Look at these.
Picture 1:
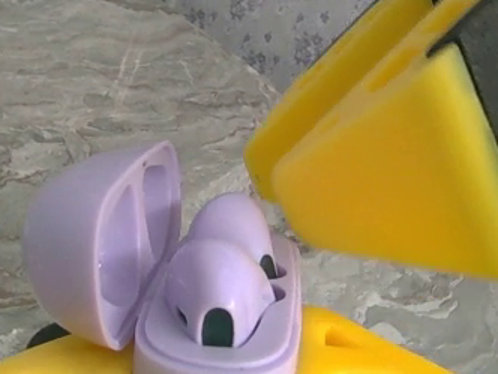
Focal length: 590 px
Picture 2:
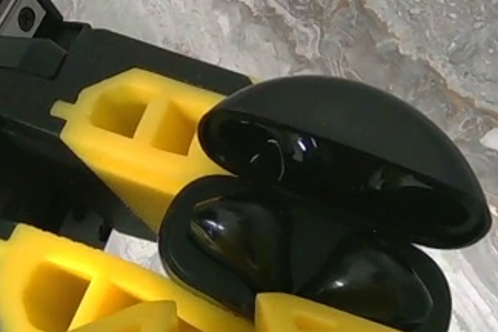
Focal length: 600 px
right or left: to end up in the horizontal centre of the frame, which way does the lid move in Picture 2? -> left
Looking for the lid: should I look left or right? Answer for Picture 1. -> left
